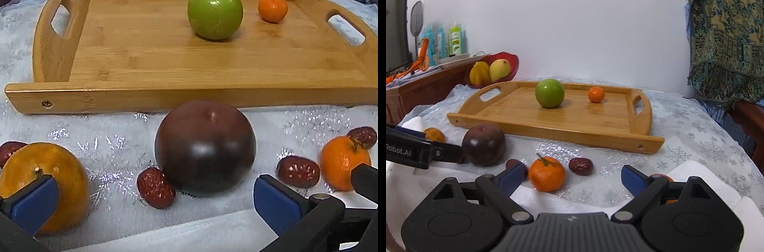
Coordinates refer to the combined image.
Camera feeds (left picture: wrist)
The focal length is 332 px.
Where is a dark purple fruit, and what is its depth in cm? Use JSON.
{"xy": [205, 153], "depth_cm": 18.6}
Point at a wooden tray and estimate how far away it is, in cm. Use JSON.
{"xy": [160, 67], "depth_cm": 29.4}
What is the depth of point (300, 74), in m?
0.298
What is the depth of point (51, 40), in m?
0.281
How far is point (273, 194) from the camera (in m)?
0.115
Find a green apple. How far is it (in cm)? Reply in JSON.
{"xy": [215, 12], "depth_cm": 31.1}
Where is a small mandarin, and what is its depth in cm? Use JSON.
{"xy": [273, 9], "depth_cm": 37.3}
